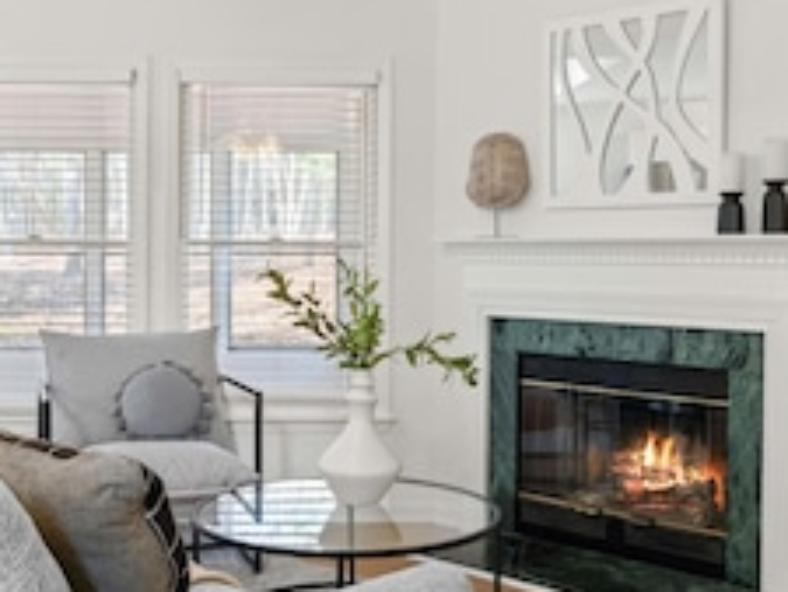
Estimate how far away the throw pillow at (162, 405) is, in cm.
380.8
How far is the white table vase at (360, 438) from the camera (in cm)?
296.3
